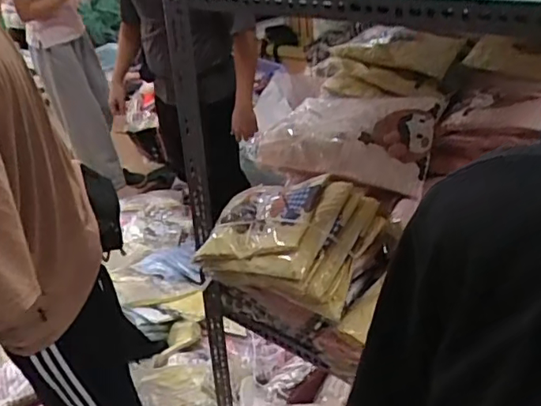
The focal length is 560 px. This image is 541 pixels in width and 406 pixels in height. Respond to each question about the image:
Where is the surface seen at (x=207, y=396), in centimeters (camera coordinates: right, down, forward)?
(-16.4, 50.4, 145.2)

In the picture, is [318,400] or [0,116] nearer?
[0,116]

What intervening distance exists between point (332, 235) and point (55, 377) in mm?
583

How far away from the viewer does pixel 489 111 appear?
37.37 inches

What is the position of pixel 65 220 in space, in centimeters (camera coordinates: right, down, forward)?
(-34.2, 3.0, 93.0)

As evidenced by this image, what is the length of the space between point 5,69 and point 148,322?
3.894ft

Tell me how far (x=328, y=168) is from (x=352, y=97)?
0.201 meters

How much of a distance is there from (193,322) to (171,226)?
1.926 feet

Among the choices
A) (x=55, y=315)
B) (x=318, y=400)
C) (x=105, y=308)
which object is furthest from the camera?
(x=105, y=308)

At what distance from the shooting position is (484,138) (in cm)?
93.9

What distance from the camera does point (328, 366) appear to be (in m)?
0.935

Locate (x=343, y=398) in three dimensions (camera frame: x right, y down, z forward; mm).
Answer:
(182, 489, 1396)

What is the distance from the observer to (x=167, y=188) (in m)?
2.566

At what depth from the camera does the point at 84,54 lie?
7.798 ft

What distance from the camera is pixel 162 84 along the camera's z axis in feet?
5.683

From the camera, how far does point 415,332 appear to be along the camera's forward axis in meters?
0.308

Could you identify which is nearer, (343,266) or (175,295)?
(343,266)

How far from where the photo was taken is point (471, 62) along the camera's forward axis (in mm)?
1067

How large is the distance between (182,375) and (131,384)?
14.3 cm

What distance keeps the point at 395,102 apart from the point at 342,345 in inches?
17.98

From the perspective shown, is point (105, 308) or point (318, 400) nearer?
point (318, 400)

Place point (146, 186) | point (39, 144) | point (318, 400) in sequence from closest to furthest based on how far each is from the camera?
point (39, 144), point (318, 400), point (146, 186)

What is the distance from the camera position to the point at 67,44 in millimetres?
2290
